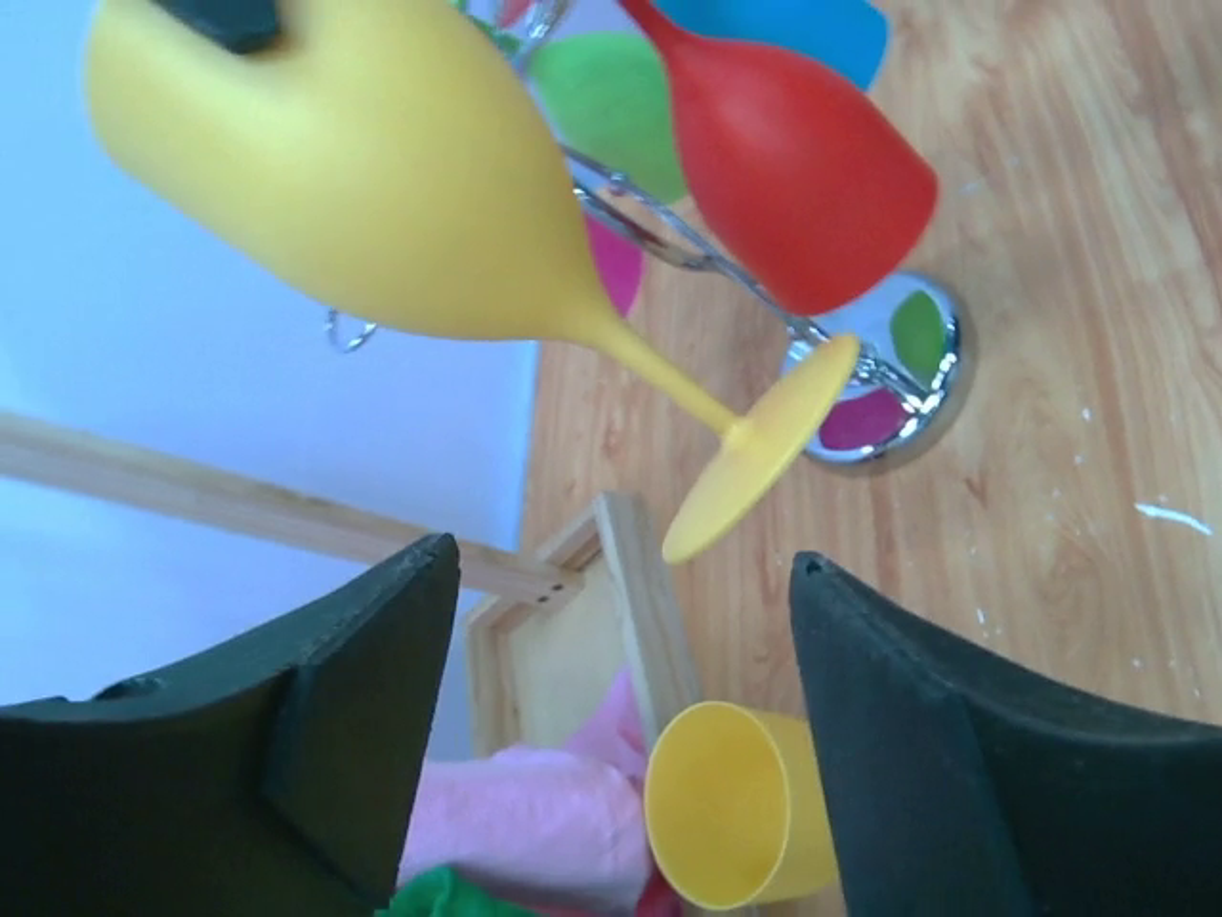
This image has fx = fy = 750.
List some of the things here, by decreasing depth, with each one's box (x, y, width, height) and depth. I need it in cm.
- wooden frame: [464, 493, 237, 262]; 71.3 cm
- metal glass holder: [561, 145, 403, 319]; 46.9 cm
- wooden frame: [0, 411, 580, 195]; 45.0 cm
- yellow plastic cup: [645, 701, 193, 210]; 36.3 cm
- pink cloth: [399, 672, 279, 245]; 34.0 cm
- yellow plastic wine glass: [88, 0, 771, 564]; 15.4 cm

